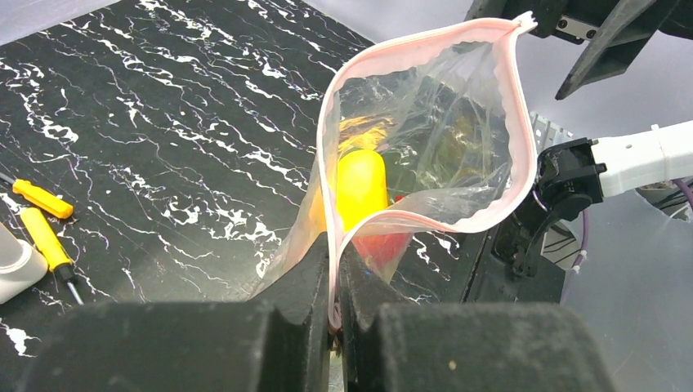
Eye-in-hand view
pixel (x=105, y=255)/pixel (x=194, y=46) closer to camera:
pixel (x=105, y=255)
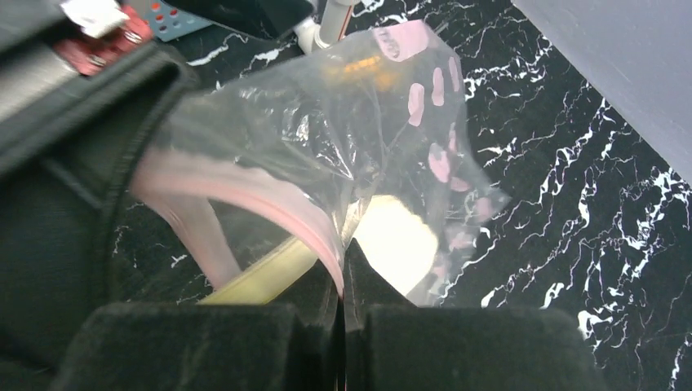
pixel (x=44, y=49)/pixel (x=564, y=129) closer to camera:
pixel (x=44, y=49)
